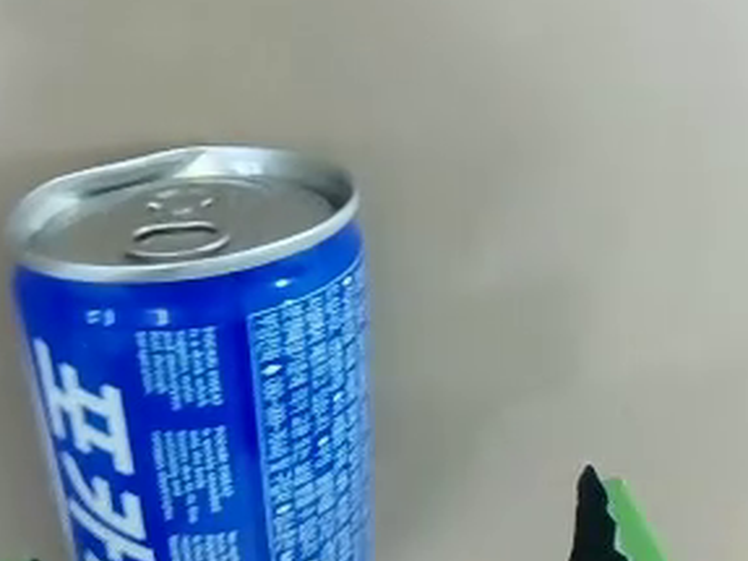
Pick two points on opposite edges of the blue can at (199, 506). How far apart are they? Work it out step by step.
True span ≈ 4.9 cm
Edge pixels: (60, 515), (372, 495)
Span in pixels = √((372 − 60)² + (515 − 495)²) = 313 px
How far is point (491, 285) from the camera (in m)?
0.189
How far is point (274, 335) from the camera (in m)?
0.122
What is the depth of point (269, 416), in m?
0.126
